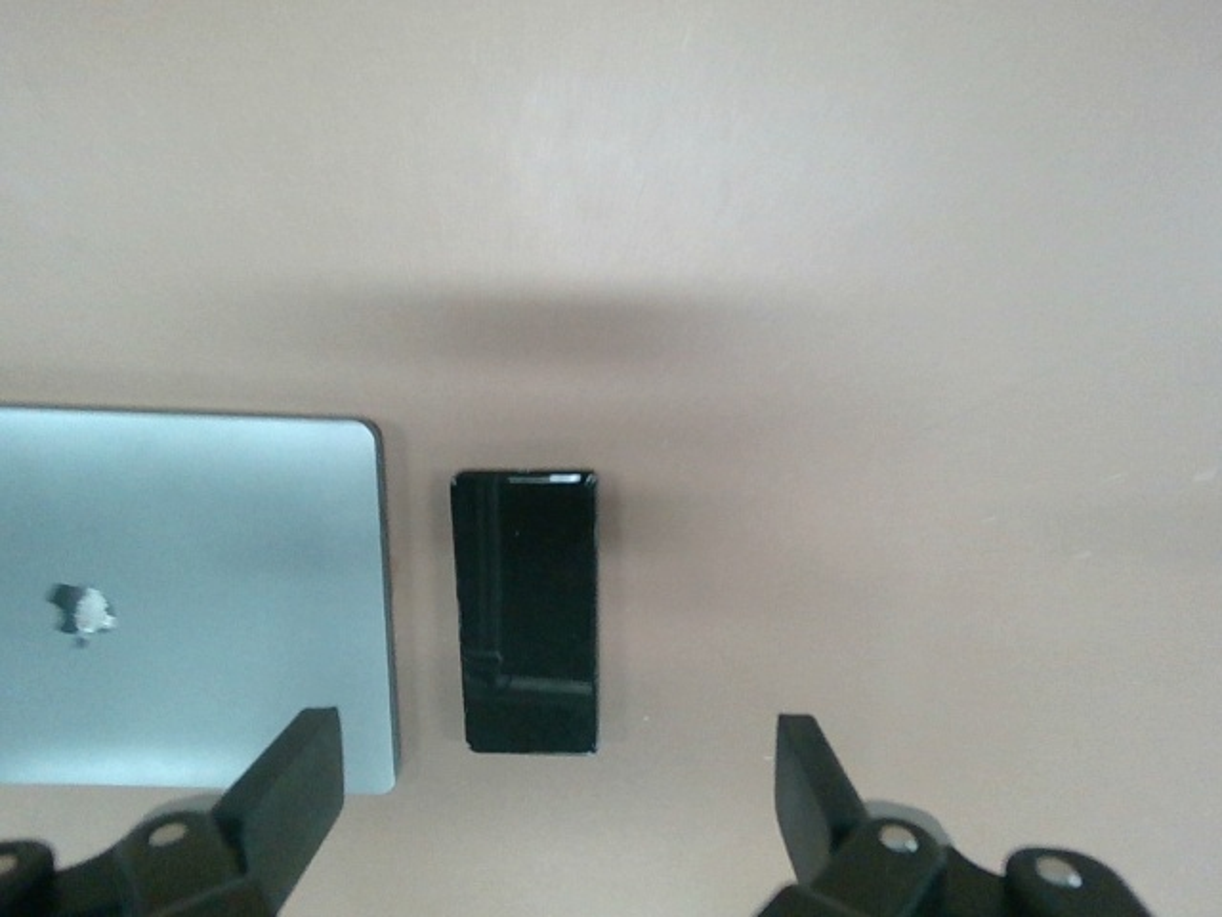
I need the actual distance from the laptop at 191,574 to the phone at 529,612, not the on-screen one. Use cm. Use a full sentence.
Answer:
A string stretched from the laptop at 191,574 to the phone at 529,612 would measure 17cm.
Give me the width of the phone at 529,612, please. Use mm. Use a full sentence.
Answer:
From the image, the width of the phone at 529,612 is estimated at 71mm.
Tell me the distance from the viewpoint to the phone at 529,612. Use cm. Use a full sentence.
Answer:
The camera sees the phone at 529,612 at a depth of 38cm.
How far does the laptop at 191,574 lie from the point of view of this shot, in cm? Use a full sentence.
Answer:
Relative to the camera, the laptop at 191,574 sits at a depth of 37cm.
